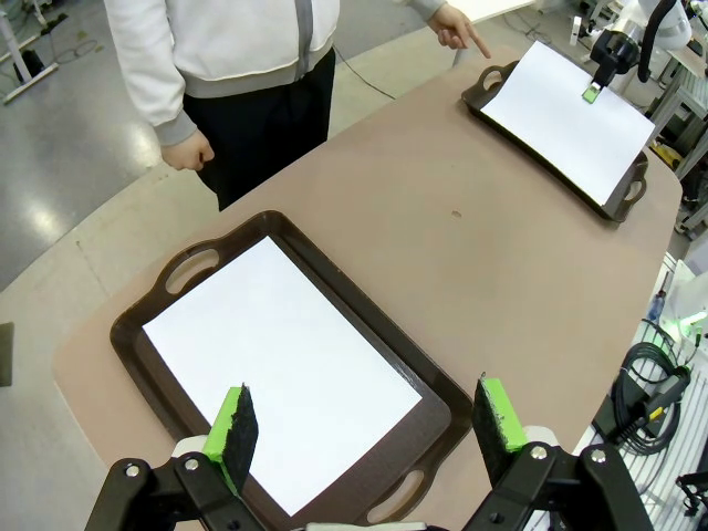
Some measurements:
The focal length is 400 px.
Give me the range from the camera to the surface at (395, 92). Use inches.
Around 77.8 in.
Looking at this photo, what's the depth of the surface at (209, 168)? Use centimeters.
That's 79.9 cm.
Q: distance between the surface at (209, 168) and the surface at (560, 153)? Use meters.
I'd say 0.716 m.
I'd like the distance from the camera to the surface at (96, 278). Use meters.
1.410 m.
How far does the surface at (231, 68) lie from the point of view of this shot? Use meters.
Close to 0.556 m.
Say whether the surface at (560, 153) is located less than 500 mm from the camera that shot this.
No
